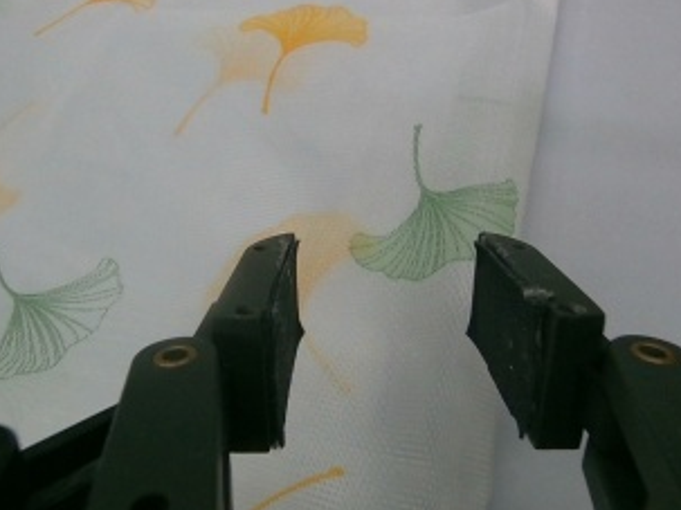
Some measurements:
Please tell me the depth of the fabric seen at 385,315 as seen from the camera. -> It's 5.8 inches away.
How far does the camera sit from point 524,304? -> 3.1 inches.
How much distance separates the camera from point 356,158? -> The depth is 7.0 inches.
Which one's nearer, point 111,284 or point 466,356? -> It looks like point 466,356 is nearer.
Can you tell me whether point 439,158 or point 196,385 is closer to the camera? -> The nearer one is point 196,385.
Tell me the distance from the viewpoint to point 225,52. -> Point 225,52 sits about 8.5 inches away.
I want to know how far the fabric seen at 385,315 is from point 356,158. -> I get 2.4 inches.
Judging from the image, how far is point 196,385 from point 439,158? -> Looks like 5.0 inches.
